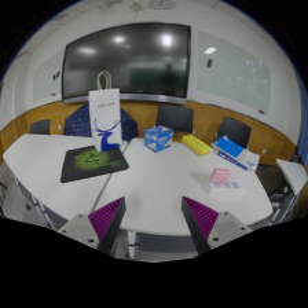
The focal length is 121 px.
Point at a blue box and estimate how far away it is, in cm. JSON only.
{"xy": [158, 138], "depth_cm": 54.1}
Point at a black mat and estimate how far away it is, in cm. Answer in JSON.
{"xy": [92, 162], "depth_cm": 45.9}
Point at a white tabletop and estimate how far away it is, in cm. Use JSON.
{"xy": [158, 172], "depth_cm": 46.0}
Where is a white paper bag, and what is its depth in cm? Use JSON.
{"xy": [106, 113], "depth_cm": 47.0}
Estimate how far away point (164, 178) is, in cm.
43.7
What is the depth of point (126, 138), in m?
1.287
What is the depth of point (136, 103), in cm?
151.6
